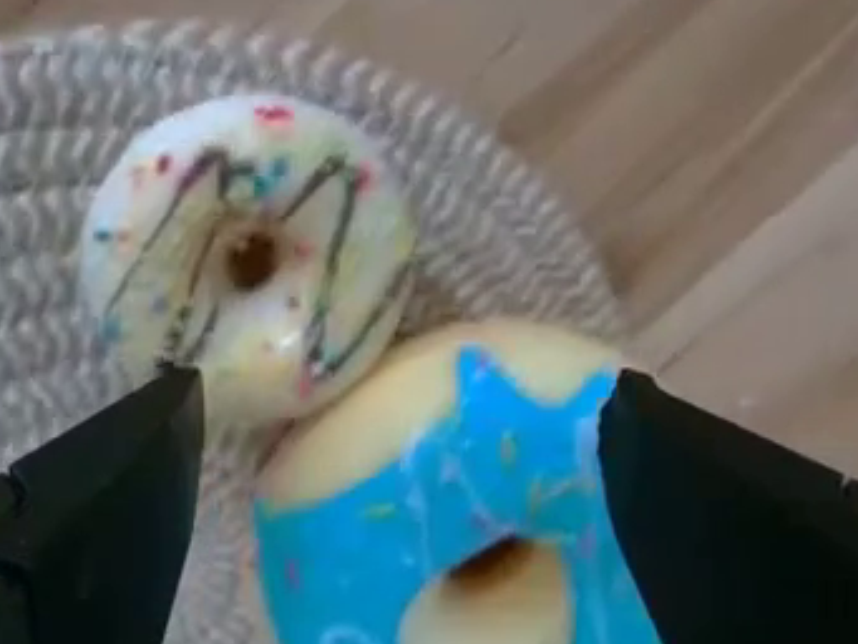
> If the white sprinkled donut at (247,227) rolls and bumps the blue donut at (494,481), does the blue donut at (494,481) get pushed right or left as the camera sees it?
right
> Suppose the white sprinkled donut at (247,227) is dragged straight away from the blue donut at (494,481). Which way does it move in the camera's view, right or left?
left
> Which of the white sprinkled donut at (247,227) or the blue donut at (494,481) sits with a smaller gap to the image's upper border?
the white sprinkled donut
